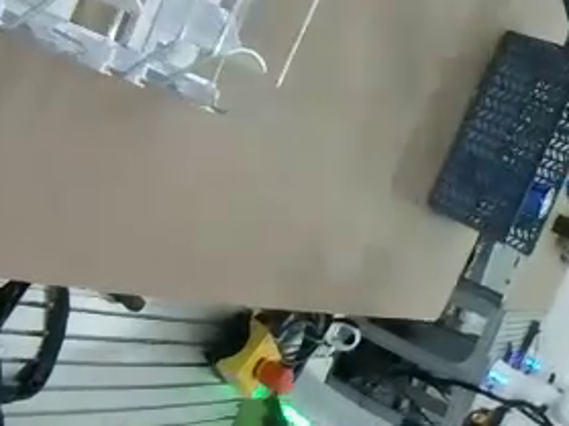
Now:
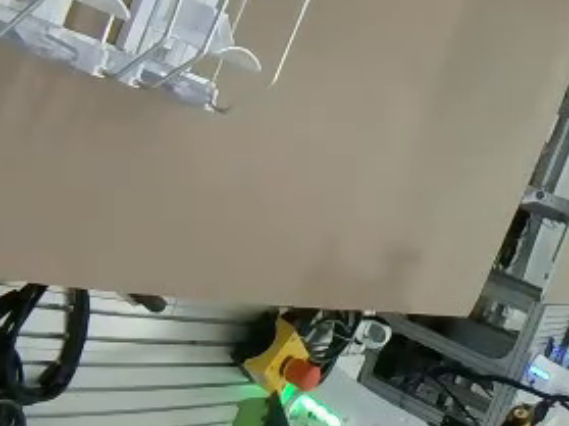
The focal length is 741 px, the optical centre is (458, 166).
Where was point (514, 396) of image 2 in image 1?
[473, 400]
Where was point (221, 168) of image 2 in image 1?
[213, 168]
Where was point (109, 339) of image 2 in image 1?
[86, 337]
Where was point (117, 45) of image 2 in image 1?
[122, 43]
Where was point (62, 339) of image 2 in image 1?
[41, 337]
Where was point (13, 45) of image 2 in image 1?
[21, 38]
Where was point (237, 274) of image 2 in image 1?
[223, 275]
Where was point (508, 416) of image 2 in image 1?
[466, 421]
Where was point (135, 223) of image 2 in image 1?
[128, 222]
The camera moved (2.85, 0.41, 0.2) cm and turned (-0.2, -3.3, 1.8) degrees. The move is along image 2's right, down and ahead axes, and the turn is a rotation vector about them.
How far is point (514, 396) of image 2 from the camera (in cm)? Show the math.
Match in image 1: (473, 400)
Lens distortion: too large to triangulate
Estimated depth ≈ 266.7 cm
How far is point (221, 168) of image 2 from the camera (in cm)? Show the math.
Match in image 1: (213, 168)
Lens distortion: too large to triangulate
Estimated depth ≈ 56.1 cm
